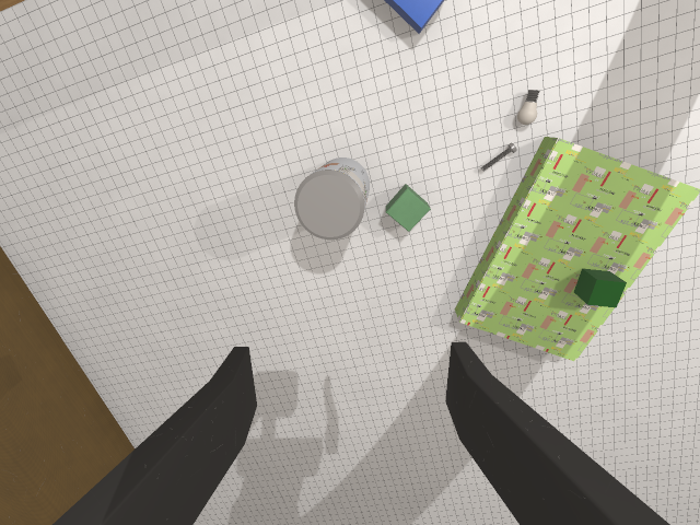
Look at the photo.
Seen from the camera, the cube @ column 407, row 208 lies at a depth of 15.7 inches.
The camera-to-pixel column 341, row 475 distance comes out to 24.7 inches.
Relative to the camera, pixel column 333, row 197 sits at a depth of 12.5 inches.
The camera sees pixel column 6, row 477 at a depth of 18.2 inches.
